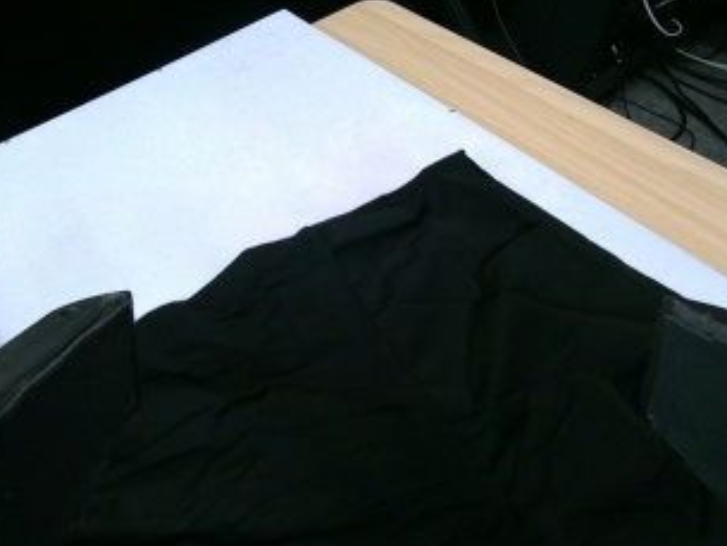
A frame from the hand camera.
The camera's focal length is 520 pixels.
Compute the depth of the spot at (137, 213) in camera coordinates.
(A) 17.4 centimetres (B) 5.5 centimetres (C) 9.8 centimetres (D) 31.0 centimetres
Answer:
(D) 31.0 centimetres
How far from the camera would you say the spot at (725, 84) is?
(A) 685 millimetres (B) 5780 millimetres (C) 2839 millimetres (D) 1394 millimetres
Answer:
(D) 1394 millimetres
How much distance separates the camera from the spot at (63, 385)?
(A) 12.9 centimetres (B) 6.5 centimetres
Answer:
(B) 6.5 centimetres
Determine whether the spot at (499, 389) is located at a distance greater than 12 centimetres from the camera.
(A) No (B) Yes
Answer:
(B) Yes
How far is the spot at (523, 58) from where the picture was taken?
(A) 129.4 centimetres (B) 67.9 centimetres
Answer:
(A) 129.4 centimetres
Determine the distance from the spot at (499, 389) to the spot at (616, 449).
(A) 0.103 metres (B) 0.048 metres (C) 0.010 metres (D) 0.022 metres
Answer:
(B) 0.048 metres
